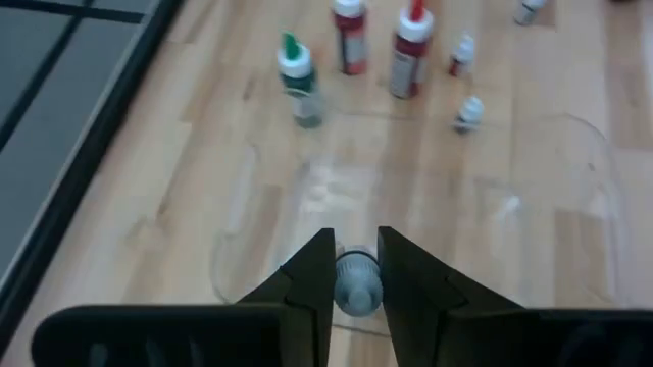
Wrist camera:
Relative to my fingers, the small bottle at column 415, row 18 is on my right.
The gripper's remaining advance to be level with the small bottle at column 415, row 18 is 22 centimeters.
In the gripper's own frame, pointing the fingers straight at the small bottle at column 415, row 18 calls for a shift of 6 centimeters to the right and 10 centimeters up.
